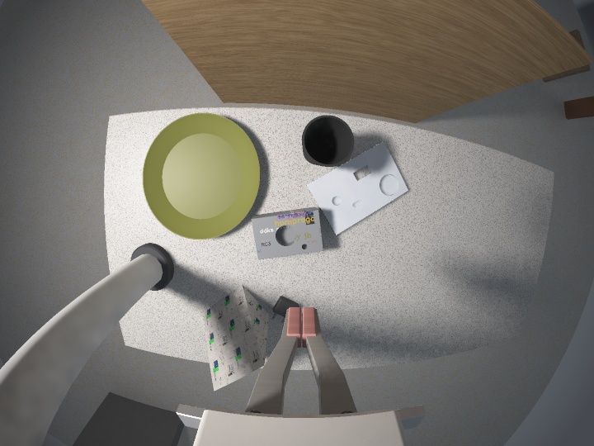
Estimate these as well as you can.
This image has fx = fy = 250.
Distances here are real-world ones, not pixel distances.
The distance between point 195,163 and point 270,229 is 17.3 centimeters.
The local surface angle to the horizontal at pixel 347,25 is 90°.
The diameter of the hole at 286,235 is 3.2 centimeters.
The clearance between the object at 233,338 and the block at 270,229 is 7.0 centimeters.
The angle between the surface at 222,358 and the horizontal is 62°.
